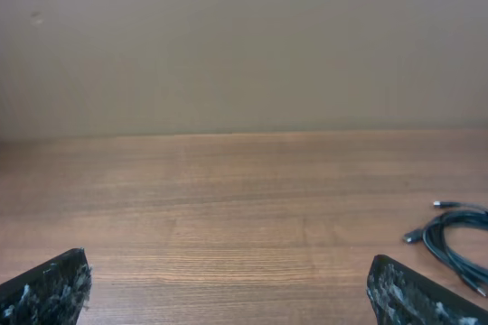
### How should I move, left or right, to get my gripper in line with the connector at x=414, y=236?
right

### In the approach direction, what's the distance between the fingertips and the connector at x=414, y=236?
19.5 cm

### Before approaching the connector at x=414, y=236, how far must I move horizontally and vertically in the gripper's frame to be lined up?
right by 21.1 cm, down by 15.2 cm

